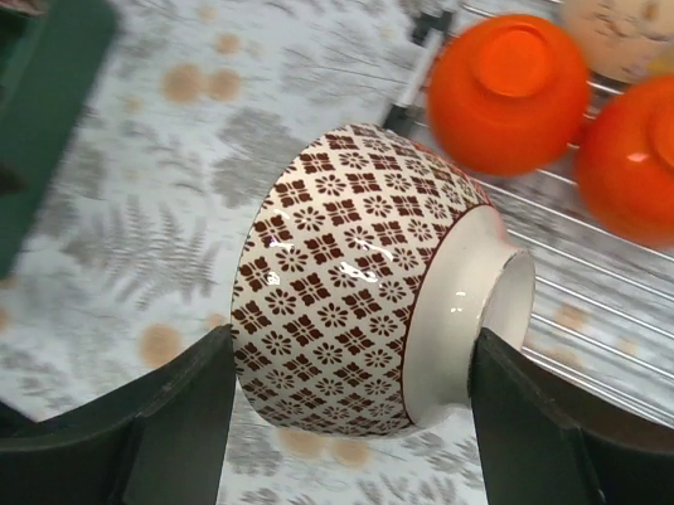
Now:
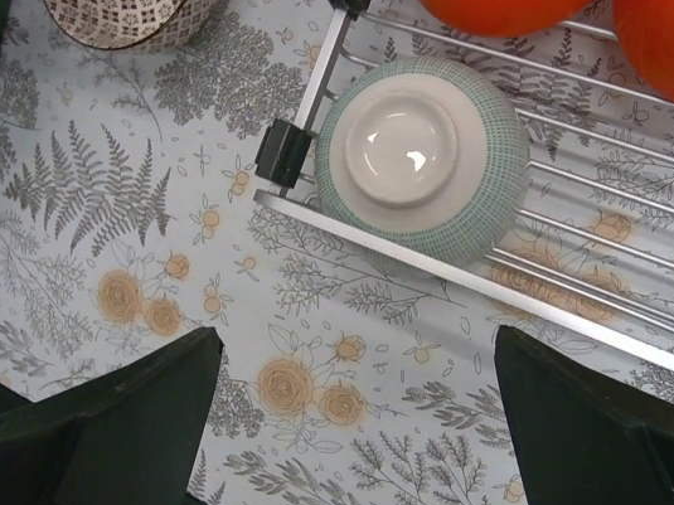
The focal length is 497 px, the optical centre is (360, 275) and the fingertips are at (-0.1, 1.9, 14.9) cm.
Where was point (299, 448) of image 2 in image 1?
[310, 486]
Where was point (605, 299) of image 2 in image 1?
[565, 372]
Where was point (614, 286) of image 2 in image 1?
[572, 363]
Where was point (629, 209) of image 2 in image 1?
[583, 305]
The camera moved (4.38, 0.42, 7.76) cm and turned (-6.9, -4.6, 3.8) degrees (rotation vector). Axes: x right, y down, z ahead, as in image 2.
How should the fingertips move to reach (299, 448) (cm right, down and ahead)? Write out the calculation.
Match in image 1: (310, 486)
Lens distortion: small
With the camera's turn undone = (310, 486) rotated by (6.9, 4.6, -3.8) degrees = (363, 419)
Shift in x = 363 - 299 = 64 px
Pixels from centre = 363 - 360 = 3 px
Depth = (focal length · move right - pixels from centre · move ahead) / shift = (497 · 4.38 - 3 · 7.76) / 64 = (2176.86 - 23.28) / 64 = 2153.58 / 64 = 33.6 cm
Right of the camera = (x - centre x) · depth / focal length = (299 - 360) · 33.6 / 497 = -4.1 cm
Down from the camera = (y - centre y) · depth / focal length = (448 - 275) · 33.6 / 497 = 11.7 cm
Offset = (right, down, depth) - fingertips = (-4.1, 11.7, 33.6) - (-0.1, 1.9, 14.9) = (-4.0, 9.8, 18.7) cm
Is that point where the fingertips would close? no
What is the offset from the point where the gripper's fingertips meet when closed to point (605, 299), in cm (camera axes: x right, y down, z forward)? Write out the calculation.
Match in image 1: (565, 372)
Lens distortion: small
With the camera's turn undone = (565, 372) rotated by (6.9, 4.6, -3.8) degrees = (614, 298)
Shift in x = 614 - 605 = 9 px, too small to triangulate
Depth ≈ 28.1 cm
Right of the camera ≈ 14.0 cm
Down from the camera ≈ 1.4 cm
Offset = (right, down, depth) - fingertips = (14.0, 1.4, 28.1) - (-0.1, 1.9, 14.9) = (14.1, -0.5, 13.2) cm
Is that point where the fingertips would close? no
